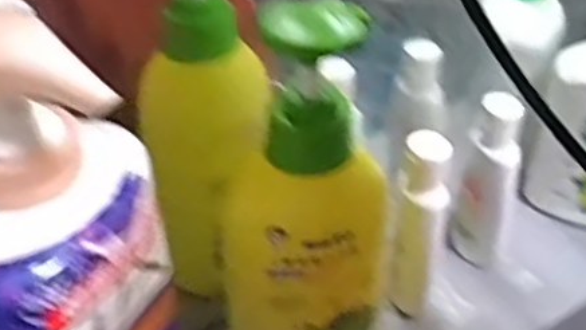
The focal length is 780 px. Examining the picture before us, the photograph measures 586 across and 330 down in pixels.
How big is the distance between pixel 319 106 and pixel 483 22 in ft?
0.35

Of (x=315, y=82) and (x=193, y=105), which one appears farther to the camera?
(x=193, y=105)

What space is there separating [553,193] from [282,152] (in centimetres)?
27.6

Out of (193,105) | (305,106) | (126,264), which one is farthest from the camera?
(193,105)

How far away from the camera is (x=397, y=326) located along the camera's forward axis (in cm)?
48.2

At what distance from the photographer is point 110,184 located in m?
0.27

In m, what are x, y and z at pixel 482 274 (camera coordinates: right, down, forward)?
(0.126, 0.073, 0.508)

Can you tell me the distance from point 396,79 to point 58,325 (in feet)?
1.04

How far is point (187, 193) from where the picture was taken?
42.7 centimetres

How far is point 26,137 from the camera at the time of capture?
247 mm

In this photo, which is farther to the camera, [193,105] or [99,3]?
[99,3]

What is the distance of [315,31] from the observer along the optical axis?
313 millimetres

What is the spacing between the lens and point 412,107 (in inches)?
20.62

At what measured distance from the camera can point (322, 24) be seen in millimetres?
313

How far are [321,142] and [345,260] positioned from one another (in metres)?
0.06

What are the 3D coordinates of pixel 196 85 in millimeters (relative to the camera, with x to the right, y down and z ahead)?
(-49, -41, 416)

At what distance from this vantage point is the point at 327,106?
341 mm

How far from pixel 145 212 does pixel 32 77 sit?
0.266ft

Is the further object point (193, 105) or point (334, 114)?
point (193, 105)

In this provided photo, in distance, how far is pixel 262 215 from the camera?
353mm

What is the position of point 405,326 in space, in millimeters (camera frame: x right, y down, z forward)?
(70, 101, 481)

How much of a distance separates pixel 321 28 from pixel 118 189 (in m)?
0.10

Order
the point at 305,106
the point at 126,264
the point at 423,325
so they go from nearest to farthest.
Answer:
1. the point at 126,264
2. the point at 305,106
3. the point at 423,325
